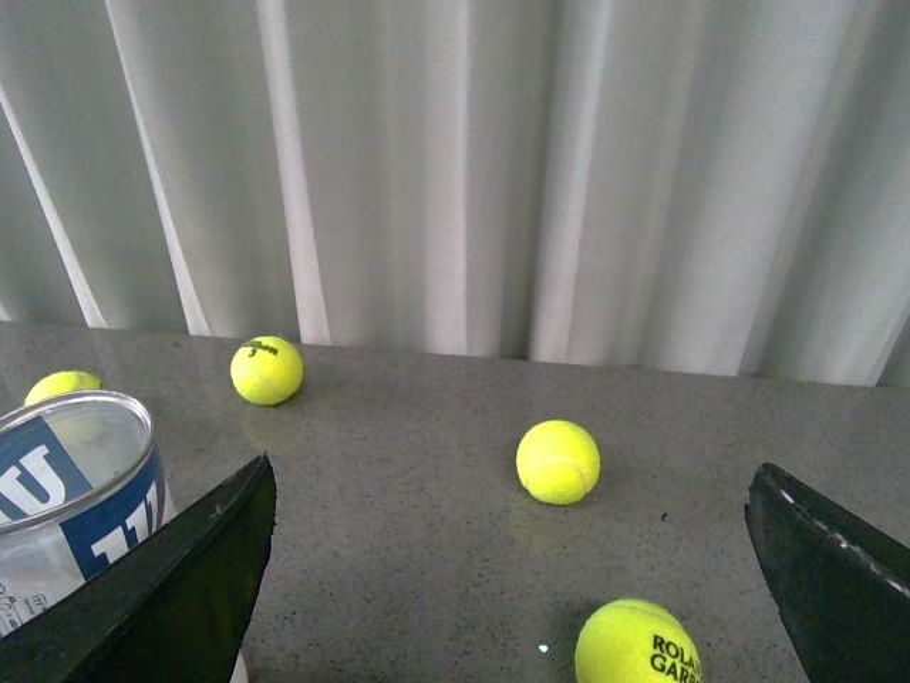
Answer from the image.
Whether the can at <54, 532> is to the gripper's right.

No.

As seen by the hand camera, should the hand move up or down to line up on the can at <54, 532>?

down

How far must I push the gripper forward so the fingertips line up with the can at <54, 532> in cm? Number only.

4.5

